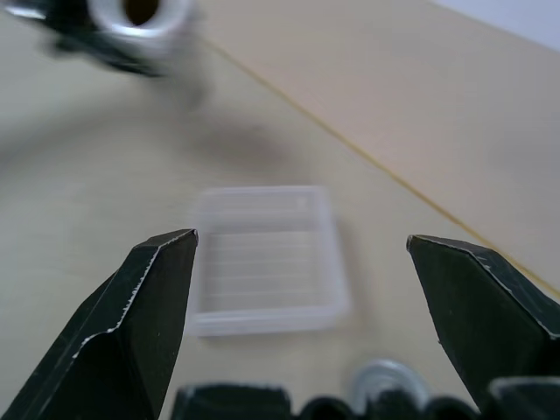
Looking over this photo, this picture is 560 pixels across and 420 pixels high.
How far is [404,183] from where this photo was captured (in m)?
0.311

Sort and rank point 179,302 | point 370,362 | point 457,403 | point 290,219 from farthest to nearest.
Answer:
1. point 290,219
2. point 370,362
3. point 179,302
4. point 457,403

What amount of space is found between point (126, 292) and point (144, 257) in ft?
0.033

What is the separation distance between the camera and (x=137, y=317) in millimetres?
64

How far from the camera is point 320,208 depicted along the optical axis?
28.6cm

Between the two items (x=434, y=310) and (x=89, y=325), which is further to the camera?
(x=434, y=310)

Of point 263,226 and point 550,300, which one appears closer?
point 550,300

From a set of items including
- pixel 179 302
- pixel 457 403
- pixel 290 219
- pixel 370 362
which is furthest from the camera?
pixel 290 219

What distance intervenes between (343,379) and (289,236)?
0.352 ft

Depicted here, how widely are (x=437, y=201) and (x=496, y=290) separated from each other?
25.4 centimetres

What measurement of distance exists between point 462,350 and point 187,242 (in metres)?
0.073

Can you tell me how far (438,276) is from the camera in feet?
0.288

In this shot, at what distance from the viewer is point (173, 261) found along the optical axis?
8.3 centimetres

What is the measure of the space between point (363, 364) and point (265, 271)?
0.288ft

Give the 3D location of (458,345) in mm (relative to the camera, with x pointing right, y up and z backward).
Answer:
(43, -31, -79)

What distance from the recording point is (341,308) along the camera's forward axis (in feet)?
0.749

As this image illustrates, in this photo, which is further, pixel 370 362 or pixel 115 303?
pixel 370 362

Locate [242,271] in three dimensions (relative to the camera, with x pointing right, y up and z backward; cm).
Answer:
(-2.1, -4.4, -24.8)

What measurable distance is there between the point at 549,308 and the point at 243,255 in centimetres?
20.9

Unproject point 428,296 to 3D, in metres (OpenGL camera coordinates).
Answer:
(0.043, -0.024, -0.094)

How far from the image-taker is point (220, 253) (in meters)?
0.258

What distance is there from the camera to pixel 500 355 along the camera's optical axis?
0.218 feet

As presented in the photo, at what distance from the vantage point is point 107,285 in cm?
6.7
